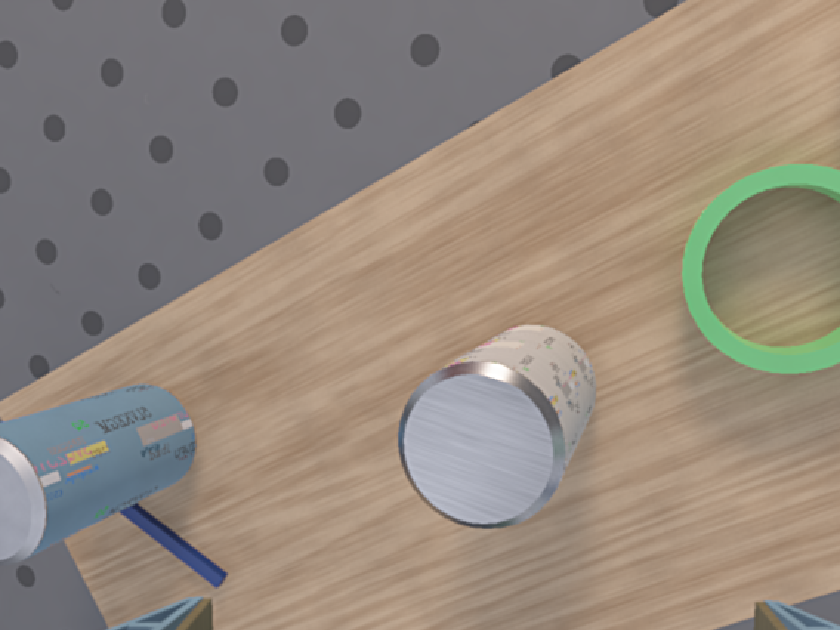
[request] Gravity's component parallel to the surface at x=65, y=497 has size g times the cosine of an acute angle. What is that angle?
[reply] ~0°
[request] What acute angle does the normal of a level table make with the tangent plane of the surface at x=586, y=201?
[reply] ~90°
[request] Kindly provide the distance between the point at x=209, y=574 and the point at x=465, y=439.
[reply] ~265 mm
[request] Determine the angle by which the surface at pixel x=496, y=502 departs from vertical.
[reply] ~90°
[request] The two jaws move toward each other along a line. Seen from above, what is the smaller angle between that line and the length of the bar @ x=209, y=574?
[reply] ~32°
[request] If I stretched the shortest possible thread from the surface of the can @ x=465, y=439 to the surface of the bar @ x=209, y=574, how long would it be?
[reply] ~199 mm
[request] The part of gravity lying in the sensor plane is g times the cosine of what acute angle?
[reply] ~70°
